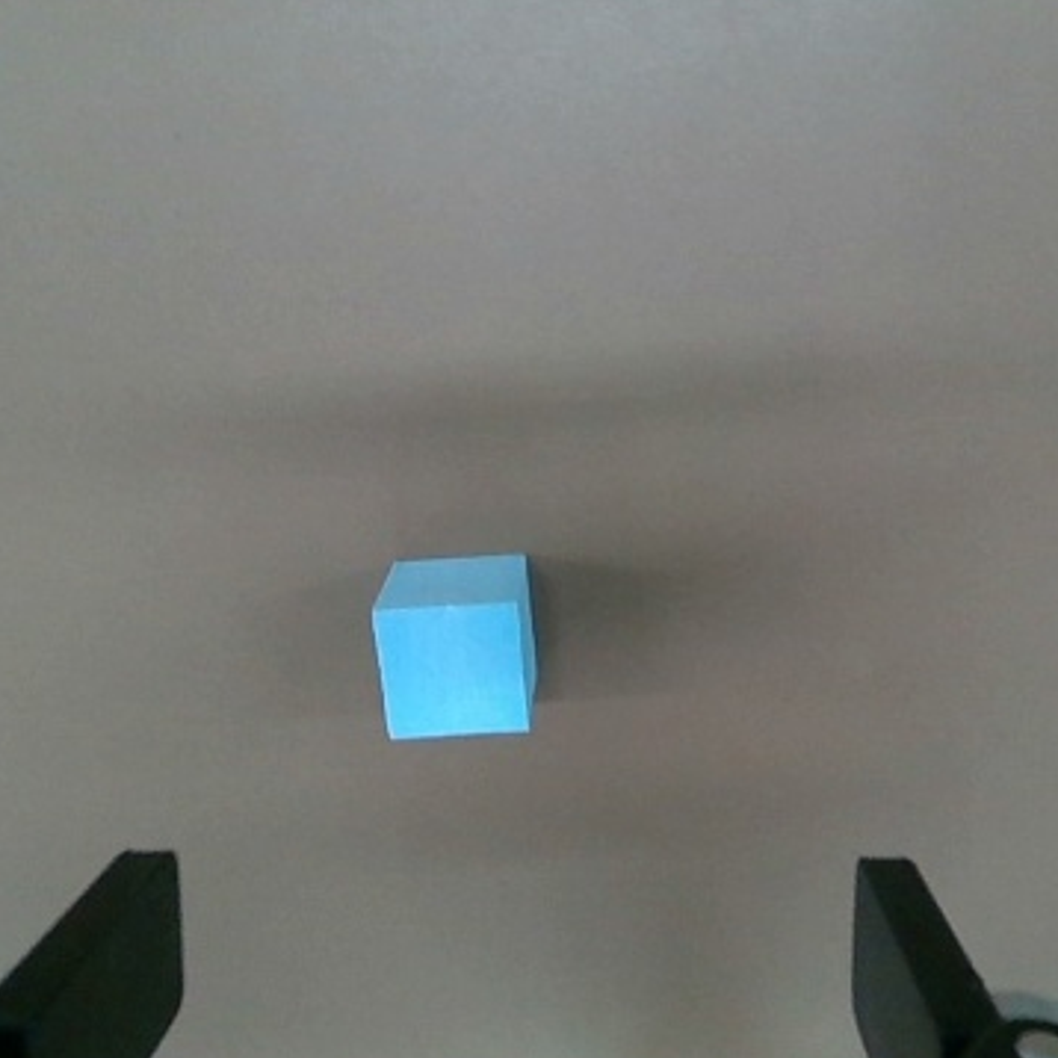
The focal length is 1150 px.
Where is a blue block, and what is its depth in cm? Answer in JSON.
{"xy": [453, 645], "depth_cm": 48.1}
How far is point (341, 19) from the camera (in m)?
0.461
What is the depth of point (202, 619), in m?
0.540
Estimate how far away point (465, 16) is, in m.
0.461
